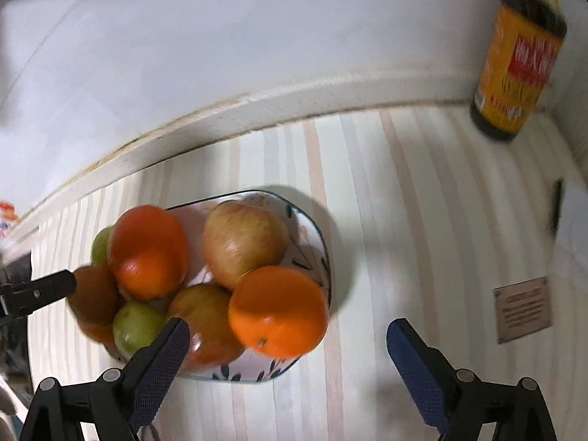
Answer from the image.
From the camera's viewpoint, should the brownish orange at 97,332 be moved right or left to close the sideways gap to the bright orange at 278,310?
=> right
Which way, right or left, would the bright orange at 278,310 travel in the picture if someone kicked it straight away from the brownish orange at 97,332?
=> right
